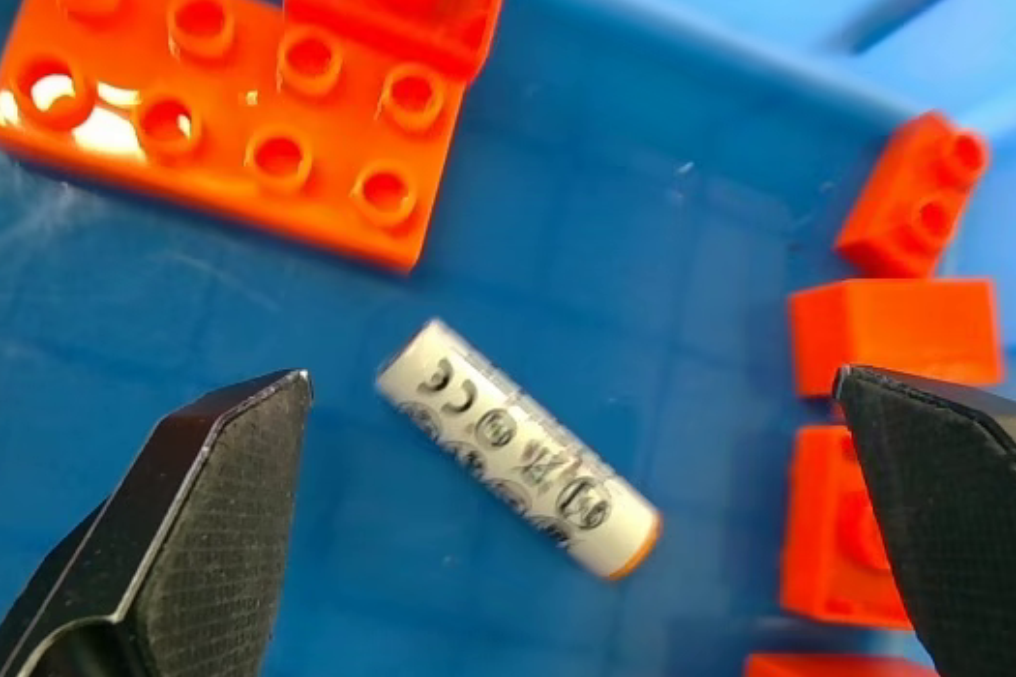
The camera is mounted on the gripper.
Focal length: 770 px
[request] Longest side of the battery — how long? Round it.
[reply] I'd guess 2 inches.
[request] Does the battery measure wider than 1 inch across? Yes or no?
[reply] No.
